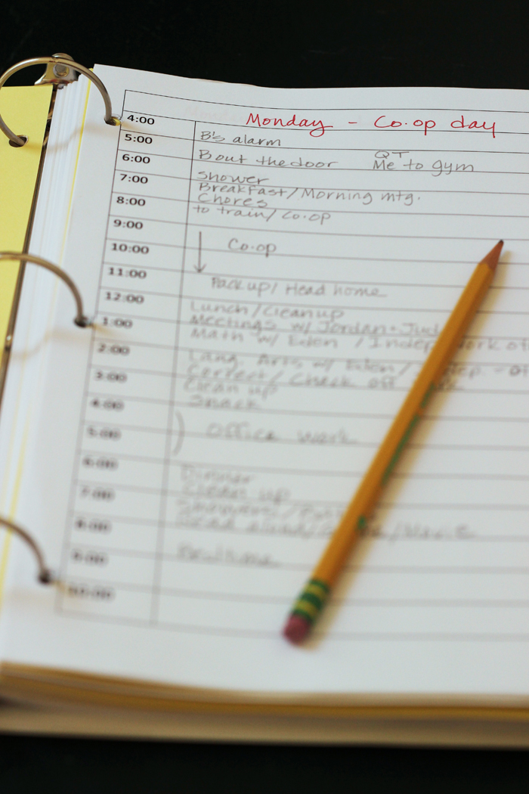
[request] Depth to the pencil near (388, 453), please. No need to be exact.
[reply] Approx. 0.39 meters
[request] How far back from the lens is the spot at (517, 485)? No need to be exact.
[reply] Approx. 0.39 meters
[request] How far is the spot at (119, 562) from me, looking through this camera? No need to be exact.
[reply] Approx. 0.37 meters
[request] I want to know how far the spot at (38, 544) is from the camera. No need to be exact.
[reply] Approx. 0.37 meters
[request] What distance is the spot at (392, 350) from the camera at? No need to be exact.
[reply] Approx. 0.41 meters
